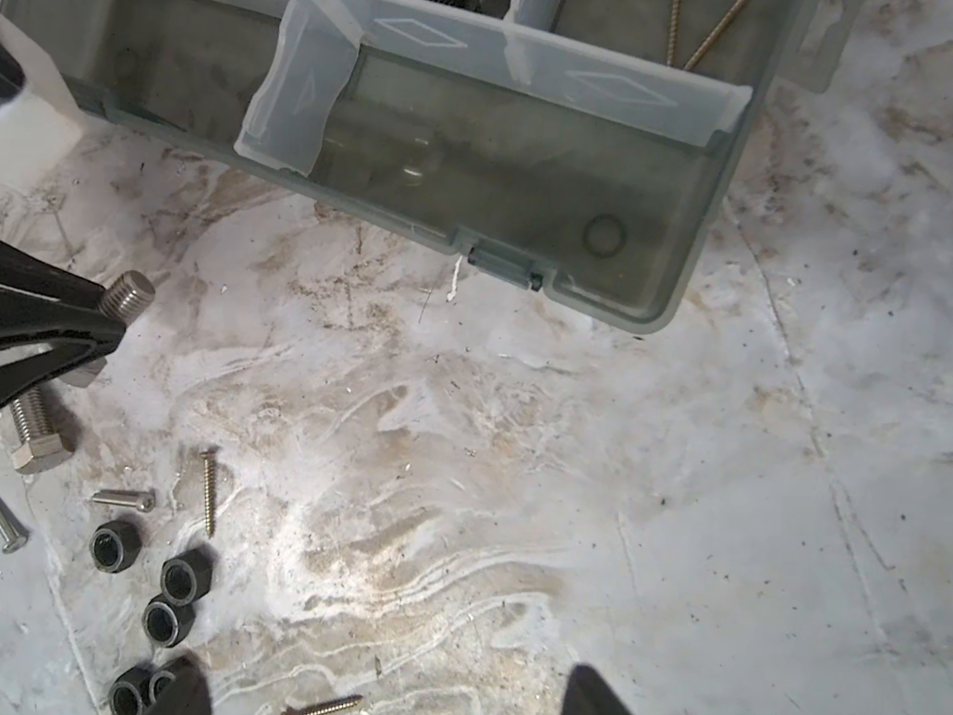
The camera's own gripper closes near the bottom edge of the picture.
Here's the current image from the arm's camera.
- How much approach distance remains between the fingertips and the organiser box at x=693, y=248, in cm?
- approx. 11.3 centimetres
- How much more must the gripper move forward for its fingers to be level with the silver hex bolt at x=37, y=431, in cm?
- approx. 20.2 centimetres
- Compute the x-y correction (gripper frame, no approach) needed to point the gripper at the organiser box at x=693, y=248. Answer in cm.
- right: 9.3 centimetres, up: 3.0 centimetres
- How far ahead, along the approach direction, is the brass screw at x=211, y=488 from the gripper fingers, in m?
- approx. 0.174 metres
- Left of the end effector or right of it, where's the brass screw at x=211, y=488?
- left
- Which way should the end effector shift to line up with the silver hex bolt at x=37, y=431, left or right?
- left
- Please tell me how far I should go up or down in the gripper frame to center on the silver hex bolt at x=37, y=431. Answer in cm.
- down: 8.8 centimetres
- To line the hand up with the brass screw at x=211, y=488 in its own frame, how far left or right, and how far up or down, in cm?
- left: 8.0 centimetres, down: 10.0 centimetres
